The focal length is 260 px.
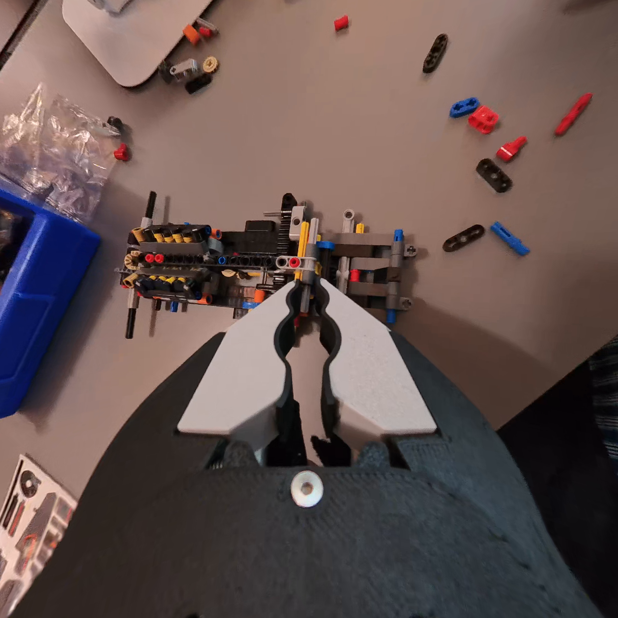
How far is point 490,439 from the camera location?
61 mm

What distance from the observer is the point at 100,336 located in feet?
0.745

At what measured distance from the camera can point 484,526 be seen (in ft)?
0.146

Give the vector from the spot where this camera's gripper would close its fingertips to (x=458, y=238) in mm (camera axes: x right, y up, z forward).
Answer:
(90, 27, 4)

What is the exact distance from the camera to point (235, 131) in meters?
0.208

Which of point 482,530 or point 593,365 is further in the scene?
point 593,365

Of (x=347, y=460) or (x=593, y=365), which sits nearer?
(x=347, y=460)

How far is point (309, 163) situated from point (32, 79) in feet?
1.120

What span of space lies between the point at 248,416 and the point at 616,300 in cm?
19.5

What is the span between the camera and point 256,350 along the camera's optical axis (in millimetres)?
87

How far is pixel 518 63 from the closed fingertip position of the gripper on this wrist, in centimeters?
18.6

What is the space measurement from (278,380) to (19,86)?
1.494 feet

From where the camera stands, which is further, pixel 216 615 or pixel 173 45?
pixel 173 45

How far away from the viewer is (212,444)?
60 mm

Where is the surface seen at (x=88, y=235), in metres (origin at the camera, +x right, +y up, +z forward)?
(-0.187, 0.062, 0.220)

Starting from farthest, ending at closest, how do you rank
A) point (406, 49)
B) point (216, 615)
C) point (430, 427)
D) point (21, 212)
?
point (21, 212) → point (406, 49) → point (430, 427) → point (216, 615)

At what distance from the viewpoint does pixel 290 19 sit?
20.3 centimetres

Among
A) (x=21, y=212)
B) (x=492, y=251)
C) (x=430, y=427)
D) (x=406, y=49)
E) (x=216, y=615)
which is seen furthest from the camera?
(x=21, y=212)

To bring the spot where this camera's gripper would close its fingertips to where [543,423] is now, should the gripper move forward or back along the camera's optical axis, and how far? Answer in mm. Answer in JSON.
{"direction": "forward", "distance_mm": 61}

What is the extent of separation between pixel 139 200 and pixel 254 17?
0.177 m

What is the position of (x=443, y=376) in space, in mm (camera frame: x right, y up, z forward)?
(40, -20, 77)

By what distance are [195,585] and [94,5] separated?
0.421 metres

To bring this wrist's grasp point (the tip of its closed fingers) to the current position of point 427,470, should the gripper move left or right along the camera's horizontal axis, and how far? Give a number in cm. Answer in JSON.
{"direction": "right", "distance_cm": 2.5}

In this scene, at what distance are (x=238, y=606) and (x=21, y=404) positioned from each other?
1.108ft

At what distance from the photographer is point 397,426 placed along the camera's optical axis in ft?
0.210

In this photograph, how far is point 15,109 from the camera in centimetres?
28.2

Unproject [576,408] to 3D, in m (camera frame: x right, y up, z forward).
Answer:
(0.219, -0.081, 0.212)
